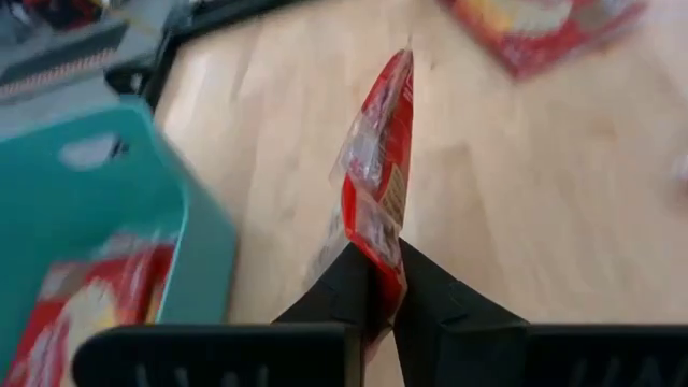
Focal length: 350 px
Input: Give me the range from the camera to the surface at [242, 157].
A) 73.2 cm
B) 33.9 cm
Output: B
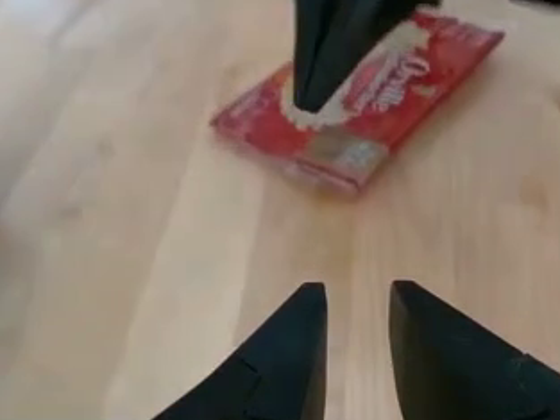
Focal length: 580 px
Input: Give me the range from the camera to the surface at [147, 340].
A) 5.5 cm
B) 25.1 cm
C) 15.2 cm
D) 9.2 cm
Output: B
